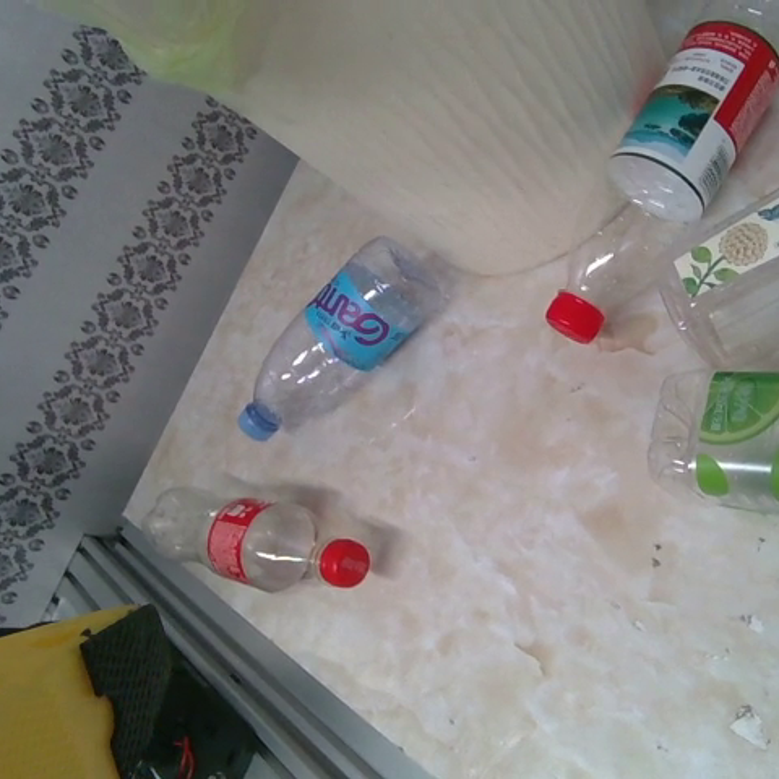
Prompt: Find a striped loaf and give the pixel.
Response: This image doesn't seem to have a striped loaf in it.

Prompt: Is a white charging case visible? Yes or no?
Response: no

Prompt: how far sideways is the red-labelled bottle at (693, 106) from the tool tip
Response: right by 12.1 centimeters

